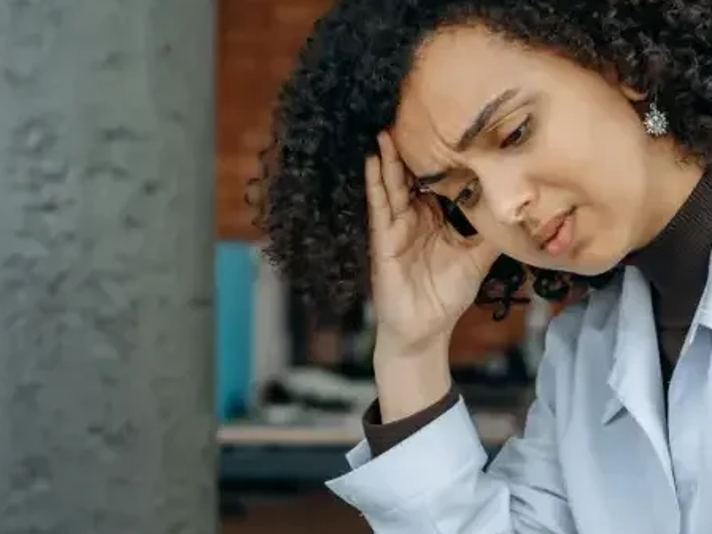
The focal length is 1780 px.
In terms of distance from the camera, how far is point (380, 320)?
1.44 m

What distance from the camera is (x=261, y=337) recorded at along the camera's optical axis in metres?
4.54

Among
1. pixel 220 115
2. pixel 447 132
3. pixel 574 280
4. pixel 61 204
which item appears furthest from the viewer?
pixel 220 115

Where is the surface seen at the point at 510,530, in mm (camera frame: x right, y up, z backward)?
(122, -207, -1392)

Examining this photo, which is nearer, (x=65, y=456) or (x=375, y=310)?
(x=375, y=310)

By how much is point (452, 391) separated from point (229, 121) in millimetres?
4474

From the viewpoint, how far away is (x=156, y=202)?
72.3 inches

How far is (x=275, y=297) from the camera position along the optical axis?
14.9ft

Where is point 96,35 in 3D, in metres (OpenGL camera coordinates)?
(-0.26, 0.23, -1.81)

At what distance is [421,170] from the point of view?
4.22ft

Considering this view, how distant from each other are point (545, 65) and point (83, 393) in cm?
74

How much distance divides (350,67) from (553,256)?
0.26 m

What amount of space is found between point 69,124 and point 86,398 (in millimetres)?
278

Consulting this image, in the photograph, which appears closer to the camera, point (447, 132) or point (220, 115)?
point (447, 132)

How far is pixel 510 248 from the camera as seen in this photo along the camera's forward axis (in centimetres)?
129

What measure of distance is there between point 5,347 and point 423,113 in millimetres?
680

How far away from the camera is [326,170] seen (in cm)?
151

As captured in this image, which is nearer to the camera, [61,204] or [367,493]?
[367,493]

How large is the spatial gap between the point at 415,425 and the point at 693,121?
312 mm

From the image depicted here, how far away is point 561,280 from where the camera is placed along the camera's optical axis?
4.89 ft

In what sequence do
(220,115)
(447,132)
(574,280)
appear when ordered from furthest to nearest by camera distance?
(220,115) → (574,280) → (447,132)

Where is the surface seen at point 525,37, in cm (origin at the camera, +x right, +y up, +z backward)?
(12, 16, -126)

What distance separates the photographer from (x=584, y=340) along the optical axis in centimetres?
143
